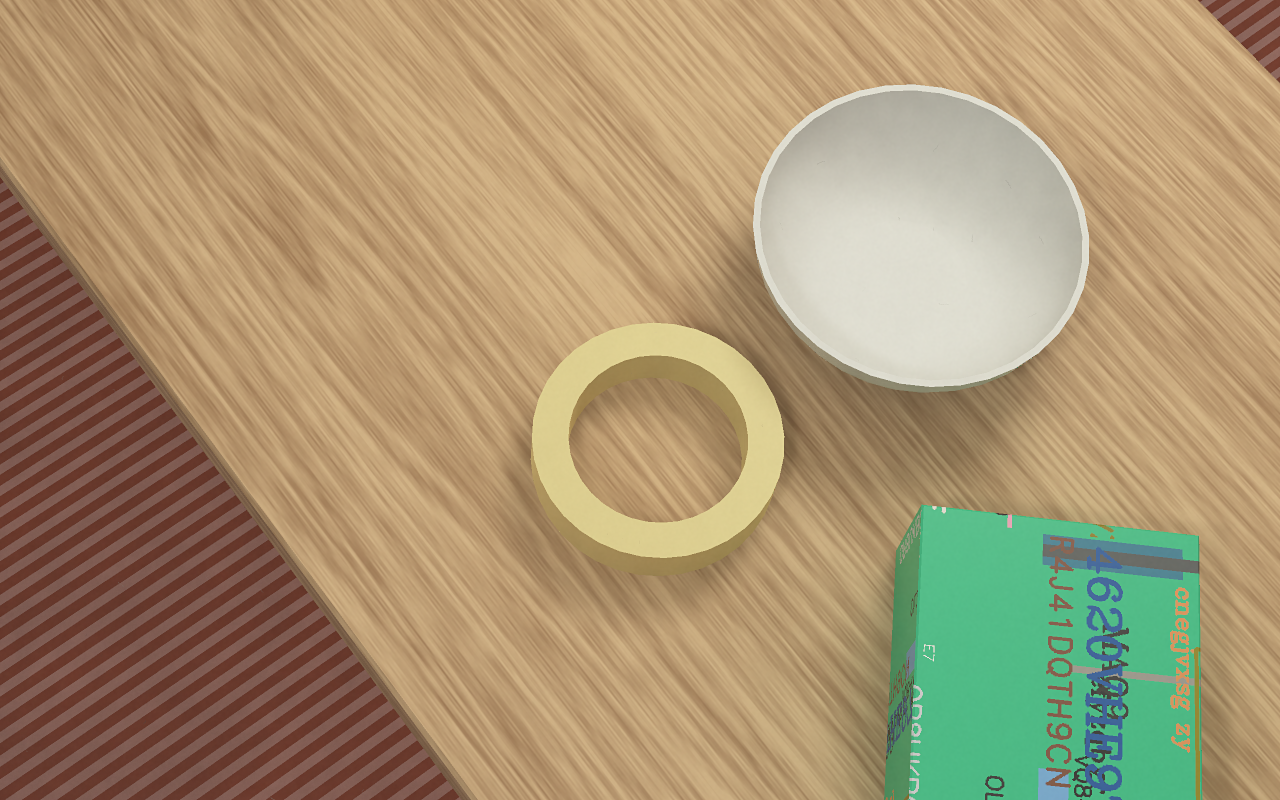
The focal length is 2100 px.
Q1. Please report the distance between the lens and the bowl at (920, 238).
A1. 95.3 centimetres.

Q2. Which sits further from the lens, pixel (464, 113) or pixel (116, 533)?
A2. Pixel (116, 533).

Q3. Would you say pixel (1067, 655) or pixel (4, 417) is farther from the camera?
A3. Pixel (4, 417).

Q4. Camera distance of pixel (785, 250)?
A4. 93.1 centimetres.

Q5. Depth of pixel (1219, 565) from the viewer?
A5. 90.6 centimetres.

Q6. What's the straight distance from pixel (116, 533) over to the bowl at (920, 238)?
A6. 76.6 centimetres.

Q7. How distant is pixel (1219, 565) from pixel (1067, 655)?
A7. 12.0 centimetres.

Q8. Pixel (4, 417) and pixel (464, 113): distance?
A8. 70.0 centimetres.

